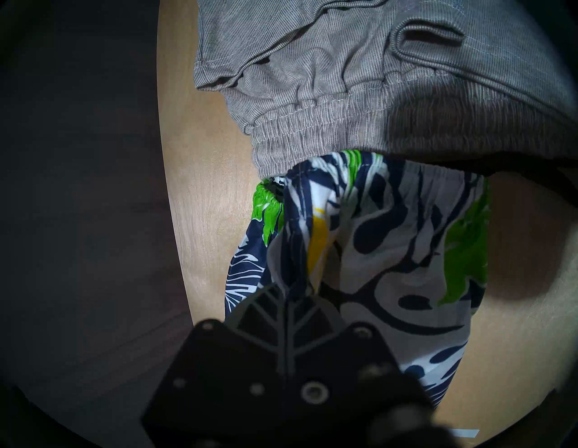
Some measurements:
As for pixel column 337, row 105 and pixel column 149, row 223, the farther away is pixel column 149, row 223.
As for pixel column 325, row 55 and pixel column 106, row 158, the farther away is pixel column 106, row 158.
As for pixel column 412, row 144 and pixel column 284, row 109, the farther away is pixel column 284, row 109.
The segment joining pixel column 284, row 109 and pixel column 337, row 105 has a length of 1.5 inches.
